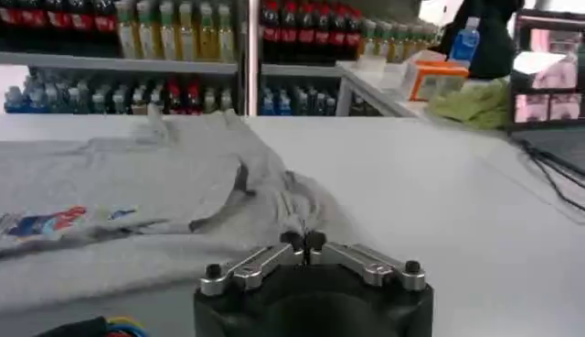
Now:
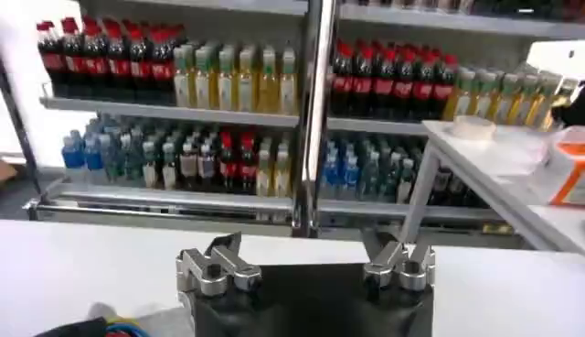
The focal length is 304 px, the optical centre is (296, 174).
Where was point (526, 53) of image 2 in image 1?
[417, 9]
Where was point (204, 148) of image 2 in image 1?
[153, 97]
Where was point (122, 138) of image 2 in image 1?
[71, 91]
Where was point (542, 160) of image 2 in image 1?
[404, 73]
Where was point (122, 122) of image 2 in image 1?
[65, 78]
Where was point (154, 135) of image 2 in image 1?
[102, 89]
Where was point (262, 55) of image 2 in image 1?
[200, 8]
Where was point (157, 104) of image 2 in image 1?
[104, 57]
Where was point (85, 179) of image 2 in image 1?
hidden
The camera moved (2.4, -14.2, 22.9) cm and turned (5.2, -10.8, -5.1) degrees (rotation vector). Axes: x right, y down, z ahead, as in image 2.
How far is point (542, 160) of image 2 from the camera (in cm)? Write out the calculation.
Match in image 1: (404, 73)
Lens distortion: small
With the camera's turn undone = (404, 73) rotated by (-5.2, 10.8, 5.1) degrees = (478, 108)
Shift in x = 478 - 542 = -64 px
Pixels from centre = 478 - 296 = 182 px
Depth = (focal length · move right - pixels from centre · move ahead) / shift = (304 · 2.4 - 182 · 22.9) / (-64) = (729.6 - 4167.8) / (-64) = -3438.2 / (-64) = 53.7 cm
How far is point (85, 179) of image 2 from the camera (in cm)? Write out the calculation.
Match in image 1: hidden, so can't triangulate
Depth by eye ≈ 113.5 cm
